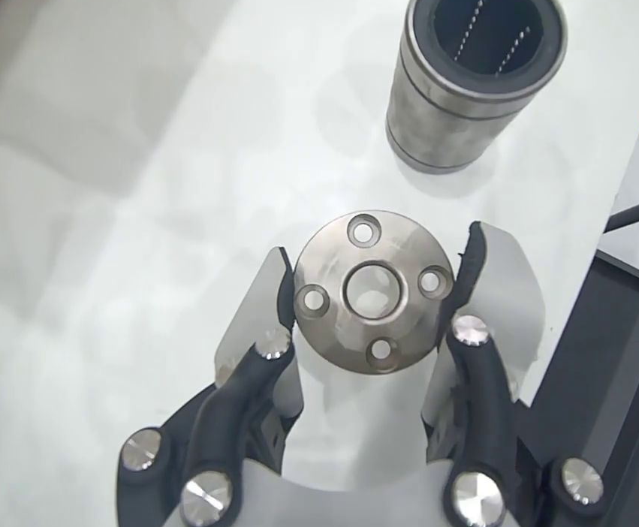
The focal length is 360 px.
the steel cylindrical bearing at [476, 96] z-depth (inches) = 4.0
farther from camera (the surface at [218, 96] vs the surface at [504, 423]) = surface at [218, 96]
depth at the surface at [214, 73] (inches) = 7.4
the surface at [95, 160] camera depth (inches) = 7.5
